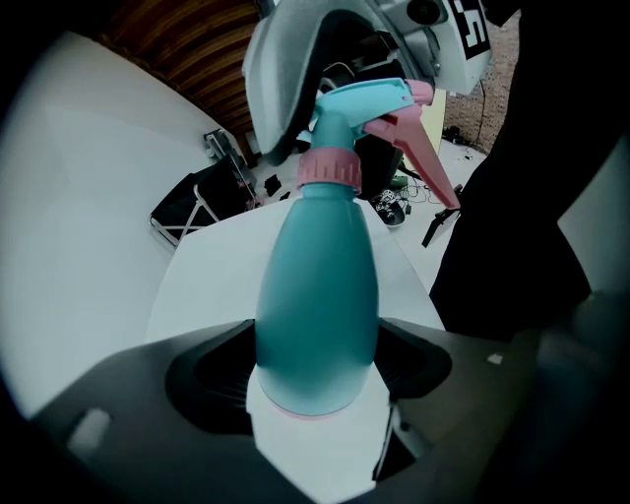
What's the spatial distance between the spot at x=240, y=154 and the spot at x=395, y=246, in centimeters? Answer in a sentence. A straight line from the spot at x=240, y=154 to the spot at x=395, y=246 would be 349 centimetres long.
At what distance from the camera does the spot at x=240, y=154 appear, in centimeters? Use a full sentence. The distance between the camera and the spot at x=240, y=154 comes out to 262 centimetres.
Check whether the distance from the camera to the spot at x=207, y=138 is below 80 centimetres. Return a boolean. false
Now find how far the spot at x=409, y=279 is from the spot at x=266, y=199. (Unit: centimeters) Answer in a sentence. A string stretched from the spot at x=266, y=199 to the spot at x=409, y=279 would measure 208 centimetres.
